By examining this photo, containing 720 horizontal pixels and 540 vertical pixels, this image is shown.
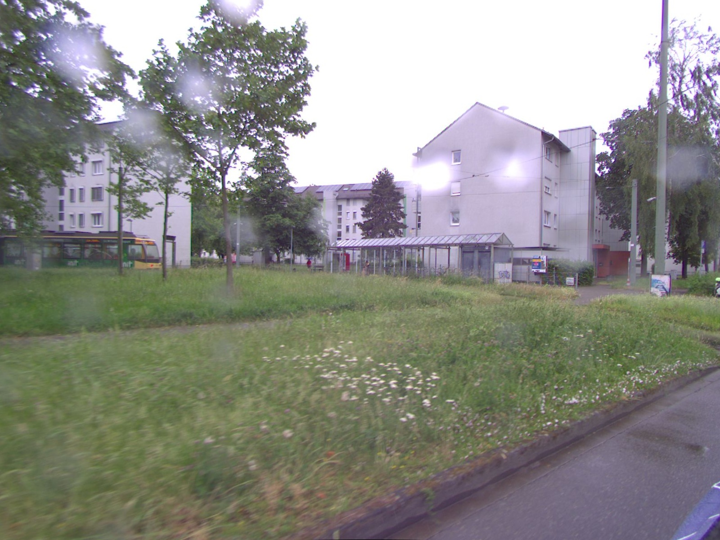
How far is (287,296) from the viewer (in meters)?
13.5

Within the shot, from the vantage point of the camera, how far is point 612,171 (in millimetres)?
40729

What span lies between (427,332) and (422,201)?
35.8 m

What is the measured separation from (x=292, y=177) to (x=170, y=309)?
3847 cm

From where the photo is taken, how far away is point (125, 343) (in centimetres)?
554

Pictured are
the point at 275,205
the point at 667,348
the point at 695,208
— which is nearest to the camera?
the point at 667,348

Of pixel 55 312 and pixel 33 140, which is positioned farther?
pixel 33 140

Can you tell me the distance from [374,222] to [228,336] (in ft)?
222

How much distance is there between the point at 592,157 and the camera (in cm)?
3801

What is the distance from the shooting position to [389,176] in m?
74.9

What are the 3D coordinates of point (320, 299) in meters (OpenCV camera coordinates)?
(-1.12, 0.81, 12.65)

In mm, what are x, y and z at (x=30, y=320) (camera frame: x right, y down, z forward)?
(-6222, 921, 8578)

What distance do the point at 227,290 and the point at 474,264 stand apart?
1908cm

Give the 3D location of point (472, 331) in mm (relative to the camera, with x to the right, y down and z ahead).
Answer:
(1561, 819, 6179)

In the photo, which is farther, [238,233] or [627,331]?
[238,233]

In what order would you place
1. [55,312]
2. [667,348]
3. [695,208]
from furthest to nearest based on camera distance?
[695,208]
[55,312]
[667,348]

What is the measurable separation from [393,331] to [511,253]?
2552 cm

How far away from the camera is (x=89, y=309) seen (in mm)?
9615

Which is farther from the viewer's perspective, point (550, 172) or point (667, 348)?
point (550, 172)

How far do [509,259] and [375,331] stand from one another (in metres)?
24.6

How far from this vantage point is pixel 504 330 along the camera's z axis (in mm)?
6031

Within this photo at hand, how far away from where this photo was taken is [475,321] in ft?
24.7

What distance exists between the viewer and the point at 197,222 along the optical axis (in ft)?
234
